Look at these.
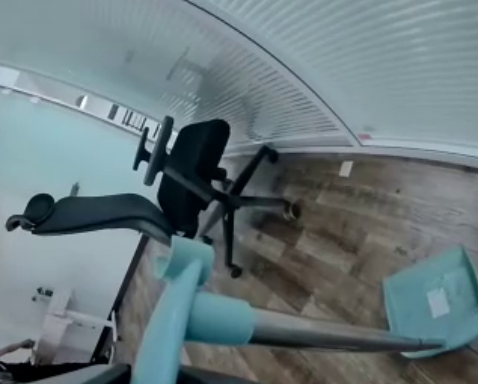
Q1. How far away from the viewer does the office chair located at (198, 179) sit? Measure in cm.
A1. around 83.6 cm

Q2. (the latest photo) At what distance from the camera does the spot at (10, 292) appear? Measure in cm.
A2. around 156.6 cm

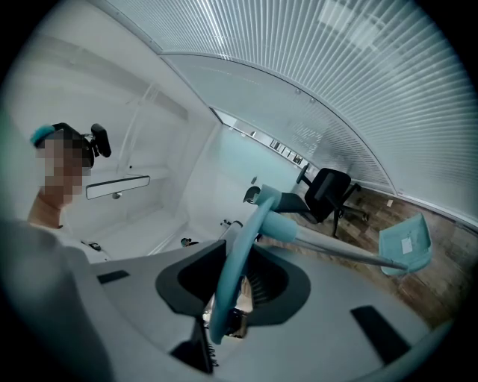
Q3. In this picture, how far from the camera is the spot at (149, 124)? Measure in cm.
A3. around 184.8 cm

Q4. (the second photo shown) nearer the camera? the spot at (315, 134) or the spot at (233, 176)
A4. the spot at (315, 134)

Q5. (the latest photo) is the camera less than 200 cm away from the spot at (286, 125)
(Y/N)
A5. Y

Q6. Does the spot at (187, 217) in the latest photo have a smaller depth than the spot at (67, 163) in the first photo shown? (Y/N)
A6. N

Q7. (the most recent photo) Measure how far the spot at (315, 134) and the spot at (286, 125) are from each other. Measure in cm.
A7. around 30.9 cm

